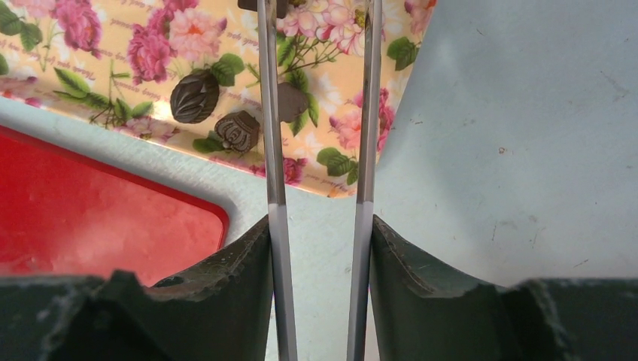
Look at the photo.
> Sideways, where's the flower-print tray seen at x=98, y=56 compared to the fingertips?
Estimate: 143 mm to the left.
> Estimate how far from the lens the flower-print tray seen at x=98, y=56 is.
It's roughly 207 mm from the lens.
